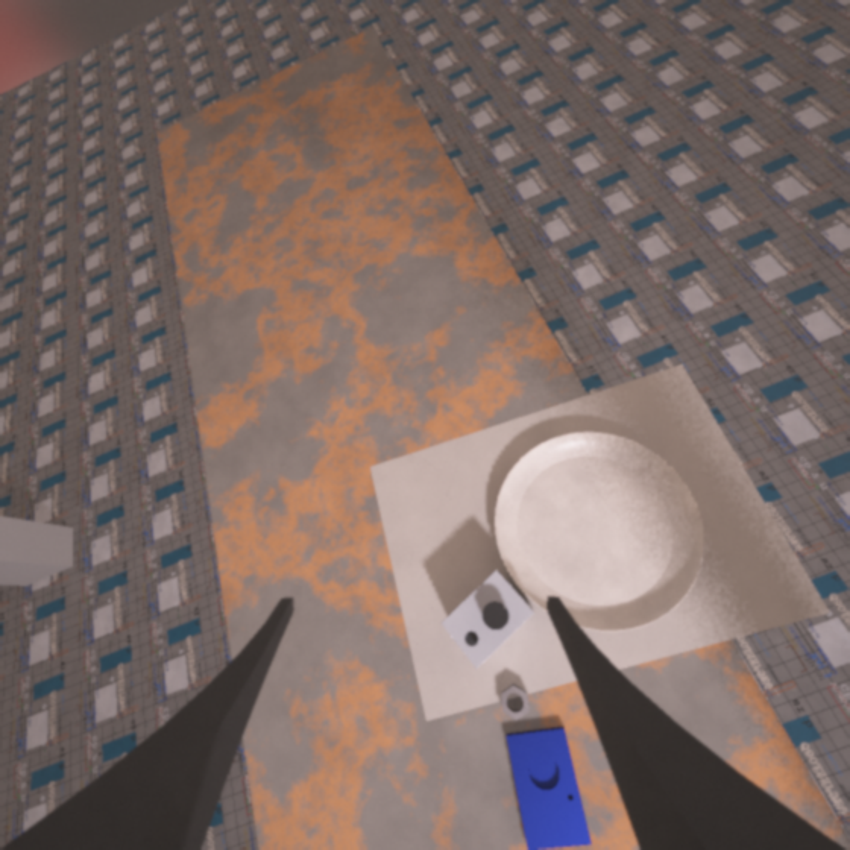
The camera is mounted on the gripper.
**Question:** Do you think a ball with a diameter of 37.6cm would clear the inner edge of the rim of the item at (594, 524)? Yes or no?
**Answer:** no

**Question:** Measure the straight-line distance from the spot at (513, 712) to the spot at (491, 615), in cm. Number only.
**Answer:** 10.5

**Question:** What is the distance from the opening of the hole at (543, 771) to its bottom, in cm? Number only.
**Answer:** 0.6

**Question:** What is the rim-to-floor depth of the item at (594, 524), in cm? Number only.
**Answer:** 1.9

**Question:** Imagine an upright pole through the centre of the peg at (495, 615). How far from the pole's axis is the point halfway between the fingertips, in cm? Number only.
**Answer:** 1.4

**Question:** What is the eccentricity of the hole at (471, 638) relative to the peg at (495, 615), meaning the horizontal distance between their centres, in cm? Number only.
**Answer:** 3.3

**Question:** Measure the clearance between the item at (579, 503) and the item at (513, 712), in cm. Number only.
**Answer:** 7.8

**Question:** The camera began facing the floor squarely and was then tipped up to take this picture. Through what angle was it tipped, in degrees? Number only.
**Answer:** 25

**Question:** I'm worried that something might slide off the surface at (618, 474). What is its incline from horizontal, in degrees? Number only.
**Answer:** 0

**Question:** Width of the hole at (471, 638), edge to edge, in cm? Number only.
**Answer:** 1.4

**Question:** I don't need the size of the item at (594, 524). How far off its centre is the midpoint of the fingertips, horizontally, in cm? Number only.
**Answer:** 13.6

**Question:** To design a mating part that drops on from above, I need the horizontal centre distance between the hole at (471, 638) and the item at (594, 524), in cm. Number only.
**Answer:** 17.2

